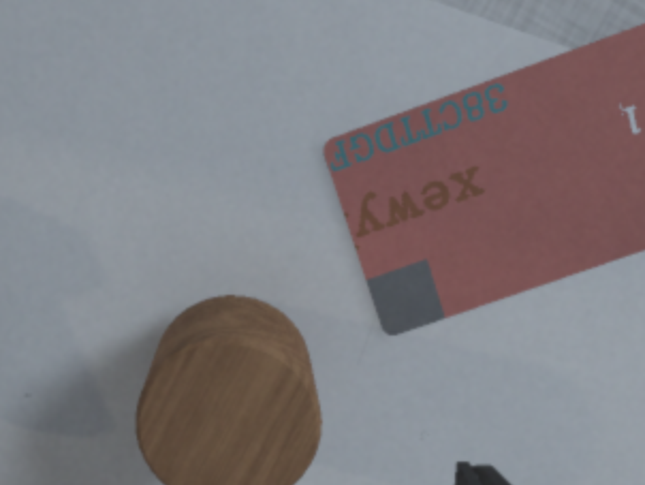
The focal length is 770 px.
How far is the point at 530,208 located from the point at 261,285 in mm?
71

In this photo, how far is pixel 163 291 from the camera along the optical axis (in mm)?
196

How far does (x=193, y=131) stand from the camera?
18.8cm

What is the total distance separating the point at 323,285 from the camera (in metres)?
0.199

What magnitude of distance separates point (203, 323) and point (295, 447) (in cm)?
3.5

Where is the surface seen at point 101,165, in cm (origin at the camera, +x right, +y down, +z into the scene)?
(-5.5, -1.9, 18.8)

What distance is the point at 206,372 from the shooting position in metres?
0.163

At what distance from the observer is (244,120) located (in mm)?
189

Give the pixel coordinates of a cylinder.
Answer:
[229,404]

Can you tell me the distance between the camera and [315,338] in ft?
0.662

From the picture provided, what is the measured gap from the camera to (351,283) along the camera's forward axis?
20.0 centimetres

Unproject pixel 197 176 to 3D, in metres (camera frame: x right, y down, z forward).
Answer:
(-0.031, -0.016, 0.191)

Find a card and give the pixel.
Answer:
(520, 180)

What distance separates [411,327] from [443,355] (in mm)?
12

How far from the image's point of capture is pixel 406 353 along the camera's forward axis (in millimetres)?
205
